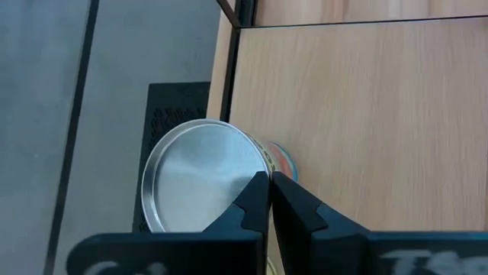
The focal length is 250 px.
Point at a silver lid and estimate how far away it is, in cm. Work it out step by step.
Location: (206, 160)
Endpoints: (146, 219), (239, 130)
Size in pixels = sqrt((239 - 146)^2 + (219 - 130)^2) = 129 px
True size ≈ 6.8 cm
Distance = focal length * true size / size in pixels = 250 * 6.8 / 129 = 13.2 cm
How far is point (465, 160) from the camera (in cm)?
17.7
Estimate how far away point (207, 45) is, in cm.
119.6
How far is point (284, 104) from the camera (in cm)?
22.0
